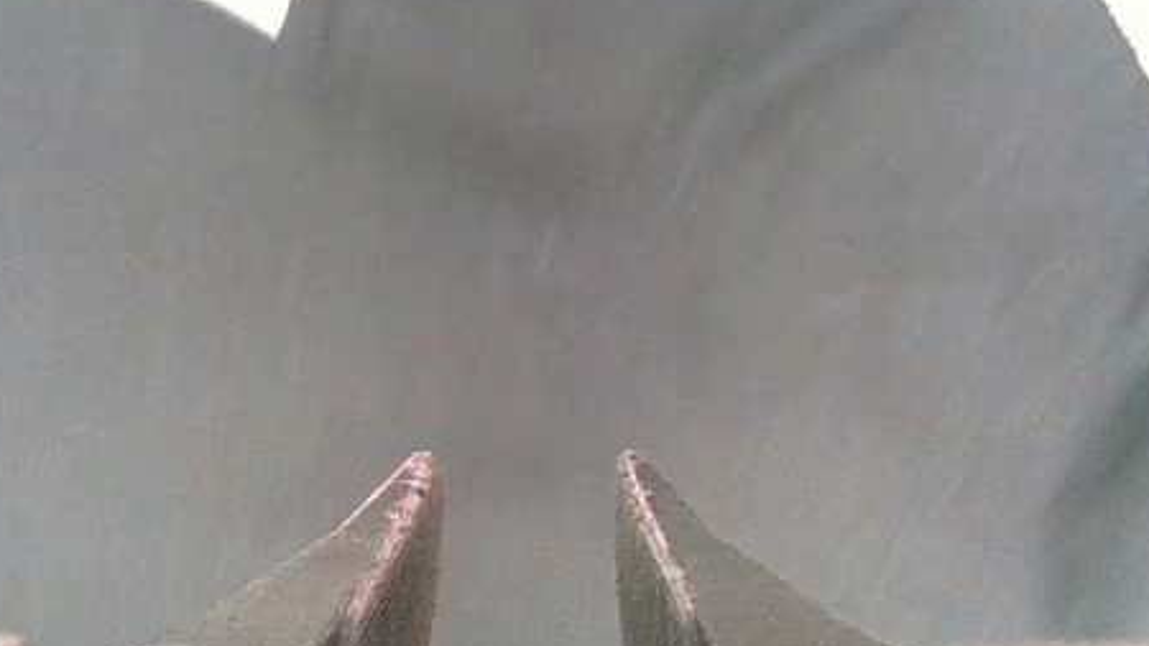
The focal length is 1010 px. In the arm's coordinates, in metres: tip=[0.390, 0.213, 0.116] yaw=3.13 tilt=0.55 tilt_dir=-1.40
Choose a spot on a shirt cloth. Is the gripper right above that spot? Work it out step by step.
Shirt cloth: at (563, 105)
Where the gripper would land: (576, 290)
Error right in the image ≈ -0.005 m
Error up in the image ≈ 0.044 m
Image right, in the arm's axes = (cos(yaw), sin(yaw)) = (cos(3.13), sin(3.13)) = (-1.000, 0.012)
Image up, in the arm's axes = (-sin(yaw), cos(yaw)) = (-0.012, -1.000)
Move = error right × image right + error up × image up = -0.005 × (-1.000, 0.012) + 0.044 × (-0.012, -1.000) = (0.004, -0.044) m
Goal = tip + move = (0.390, 0.213) + (0.004, -0.044) = (0.394, 0.169) m
Distance to move = √(0.004² + (-0.044)²) = 0.044 m
Lined up (within 0.02 m)? 0.044 ≥ 0.02, so no
